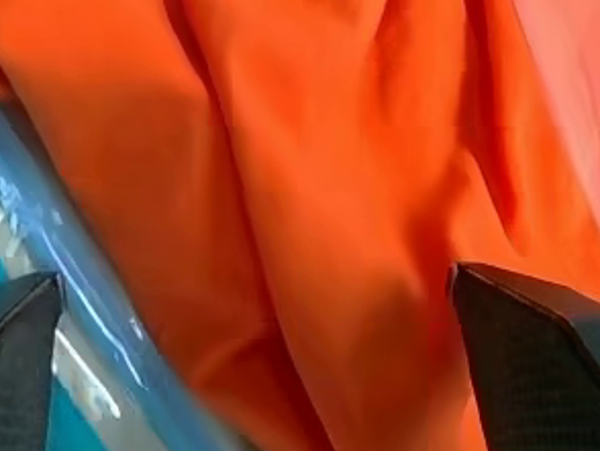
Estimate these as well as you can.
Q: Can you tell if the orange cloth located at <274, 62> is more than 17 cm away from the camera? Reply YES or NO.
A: NO
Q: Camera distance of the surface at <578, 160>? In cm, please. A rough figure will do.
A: About 15 cm
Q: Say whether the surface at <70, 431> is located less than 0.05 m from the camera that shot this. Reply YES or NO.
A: NO
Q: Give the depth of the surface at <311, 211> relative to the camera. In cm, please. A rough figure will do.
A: About 10 cm
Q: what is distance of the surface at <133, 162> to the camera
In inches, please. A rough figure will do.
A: About 4 in
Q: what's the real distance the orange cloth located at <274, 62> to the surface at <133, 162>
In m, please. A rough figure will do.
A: About 0.02 m
